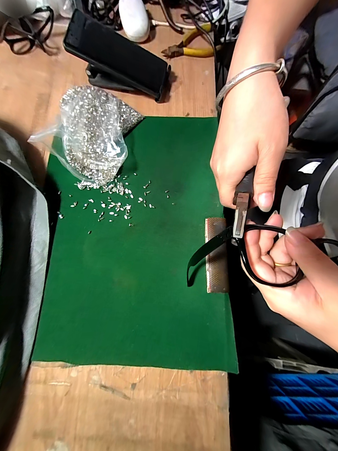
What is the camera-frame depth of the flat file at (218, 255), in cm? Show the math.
Edge pixels: (215, 217), (218, 293)
Physical span parallel to the image plane: about 12.3 cm
Apparent span = sqrt((218 - 215)^2 + (293 - 217)^2) = 76 px
Focal length: about 160 px
Depth = focal length * physical span / apparent span = 160 * 12.3 / 76 = 25.9 cm
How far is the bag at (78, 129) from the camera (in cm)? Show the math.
Edge pixels: (59, 106), (127, 157)
Physical span parallel to the image plane: about 15.0 cm
Apparent span = sqrt((127 - 59)^2 + (157 - 106)^2) = 85 px
Depth = focal length * physical span / apparent span = 160 * 15.0 / 85 = 28.2 cm
